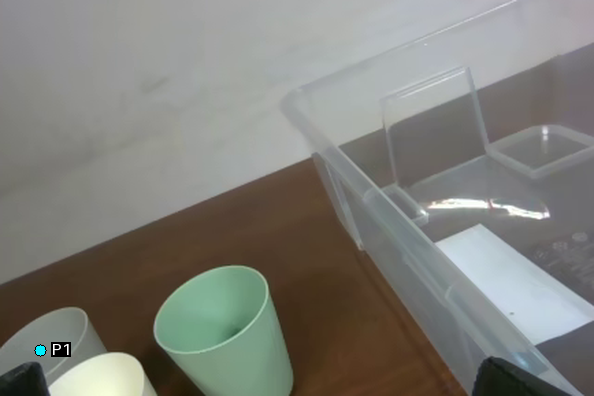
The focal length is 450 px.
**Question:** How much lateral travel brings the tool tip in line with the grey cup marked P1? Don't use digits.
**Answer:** left: seventeen centimetres

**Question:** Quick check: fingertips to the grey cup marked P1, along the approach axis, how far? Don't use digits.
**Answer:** nineteen centimetres

